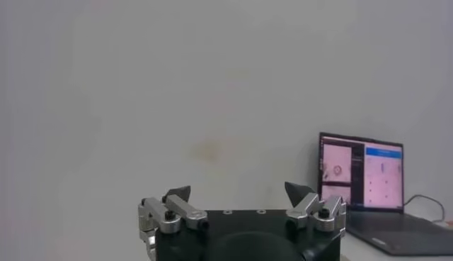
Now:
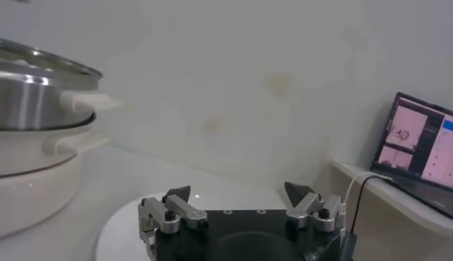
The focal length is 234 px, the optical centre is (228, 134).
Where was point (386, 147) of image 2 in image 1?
[325, 186]
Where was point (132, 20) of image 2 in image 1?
[32, 117]
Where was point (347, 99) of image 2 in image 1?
[277, 148]
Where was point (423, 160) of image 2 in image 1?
[360, 189]
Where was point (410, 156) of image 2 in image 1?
[349, 188]
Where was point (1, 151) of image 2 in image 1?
out of view
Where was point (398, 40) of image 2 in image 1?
[305, 87]
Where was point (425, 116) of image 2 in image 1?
[349, 148]
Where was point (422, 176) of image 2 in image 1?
[365, 205]
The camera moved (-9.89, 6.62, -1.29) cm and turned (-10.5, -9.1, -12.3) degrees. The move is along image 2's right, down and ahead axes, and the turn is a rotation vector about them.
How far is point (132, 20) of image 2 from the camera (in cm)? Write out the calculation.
In image 1: (32, 117)
Lens distortion: small
With the camera's turn undone = (32, 117) rotated by (10.5, 9.1, 12.3) degrees = (93, 42)
Parallax in x = 93 − 132 = -39 px
Pixels from centre = 93 − 228 = -135 px
Depth = (focal length × move right − pixels from centre × move ahead) / parallax = (234 × (-9.89) − (-135) × (-1.29)) / (-39) = (-2314.26 − 174.15) / (-39) = -2488.41 / (-39) = 63.8 cm
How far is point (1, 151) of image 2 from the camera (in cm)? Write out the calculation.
In image 1: out of view, so can't triangulate
Depth by eye ≈ 25.2 cm
